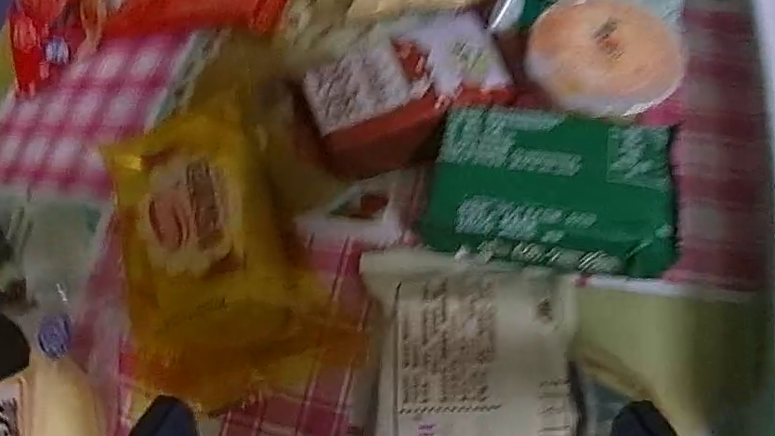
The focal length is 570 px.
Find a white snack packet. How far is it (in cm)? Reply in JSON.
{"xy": [472, 398], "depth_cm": 14.4}
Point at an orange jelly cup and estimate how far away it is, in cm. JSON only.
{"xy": [602, 49], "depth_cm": 15.6}
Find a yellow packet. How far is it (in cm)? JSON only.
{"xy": [203, 231], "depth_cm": 16.0}
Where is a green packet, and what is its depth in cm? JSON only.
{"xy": [546, 184], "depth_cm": 15.5}
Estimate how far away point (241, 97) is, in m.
0.225
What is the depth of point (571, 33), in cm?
16.0
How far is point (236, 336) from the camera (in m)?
0.160
